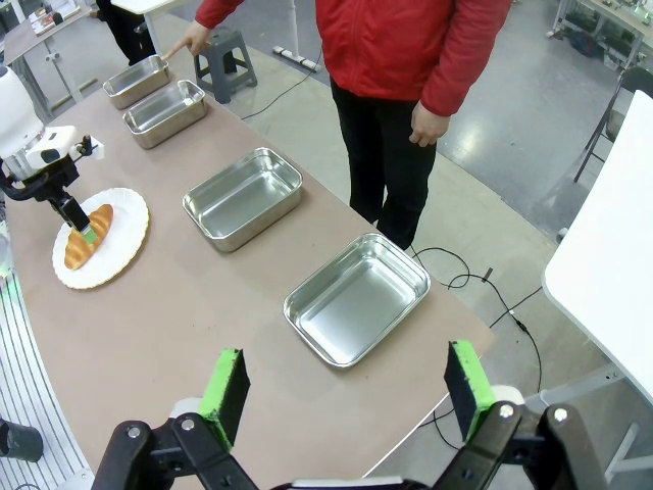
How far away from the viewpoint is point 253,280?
56.4 cm

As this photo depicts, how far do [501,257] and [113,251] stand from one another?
5.127 feet

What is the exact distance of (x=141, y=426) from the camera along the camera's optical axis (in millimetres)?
85

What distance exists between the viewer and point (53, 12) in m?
1.31

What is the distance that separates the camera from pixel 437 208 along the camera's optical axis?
1.75 meters

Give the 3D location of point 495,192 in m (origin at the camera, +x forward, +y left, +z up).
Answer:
(1.802, -0.890, 0.317)

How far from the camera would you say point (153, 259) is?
587mm

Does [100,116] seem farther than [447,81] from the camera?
Yes

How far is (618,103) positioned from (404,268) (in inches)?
128.91

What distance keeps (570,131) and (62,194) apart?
2756 millimetres

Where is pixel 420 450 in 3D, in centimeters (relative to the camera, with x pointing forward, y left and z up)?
(120.6, -34.7, -73.5)

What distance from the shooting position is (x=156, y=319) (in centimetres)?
53.2

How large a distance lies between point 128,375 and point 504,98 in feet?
8.75

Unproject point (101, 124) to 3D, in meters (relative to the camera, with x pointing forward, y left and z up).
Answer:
(0.810, 0.598, 0.340)

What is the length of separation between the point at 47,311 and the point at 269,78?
7.592ft

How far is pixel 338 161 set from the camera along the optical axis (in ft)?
6.37

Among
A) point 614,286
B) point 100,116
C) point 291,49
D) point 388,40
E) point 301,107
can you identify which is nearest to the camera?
point 614,286

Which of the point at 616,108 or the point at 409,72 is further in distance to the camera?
the point at 616,108

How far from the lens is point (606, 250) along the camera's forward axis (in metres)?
0.58

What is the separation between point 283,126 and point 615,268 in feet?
6.34

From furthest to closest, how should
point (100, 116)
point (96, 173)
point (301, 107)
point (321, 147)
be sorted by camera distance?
point (301, 107), point (321, 147), point (100, 116), point (96, 173)

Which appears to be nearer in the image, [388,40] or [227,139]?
[388,40]

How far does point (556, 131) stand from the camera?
207.4cm
